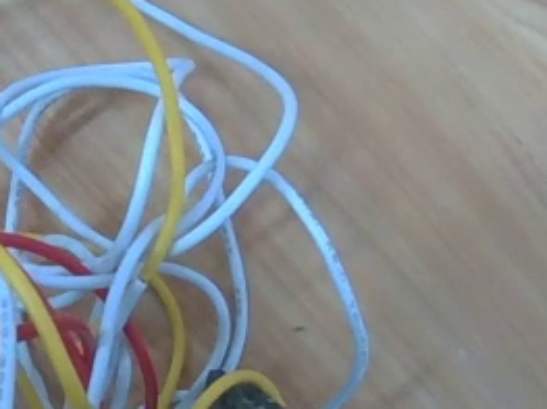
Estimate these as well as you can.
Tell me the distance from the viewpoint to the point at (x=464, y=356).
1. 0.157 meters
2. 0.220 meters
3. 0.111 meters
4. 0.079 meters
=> 1. 0.157 meters
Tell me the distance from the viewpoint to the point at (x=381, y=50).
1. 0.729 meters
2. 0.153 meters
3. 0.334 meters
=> 2. 0.153 meters
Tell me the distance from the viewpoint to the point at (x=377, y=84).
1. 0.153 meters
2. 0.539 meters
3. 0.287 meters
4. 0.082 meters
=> 1. 0.153 meters
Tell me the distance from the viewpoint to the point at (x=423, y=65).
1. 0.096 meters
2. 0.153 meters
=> 2. 0.153 meters
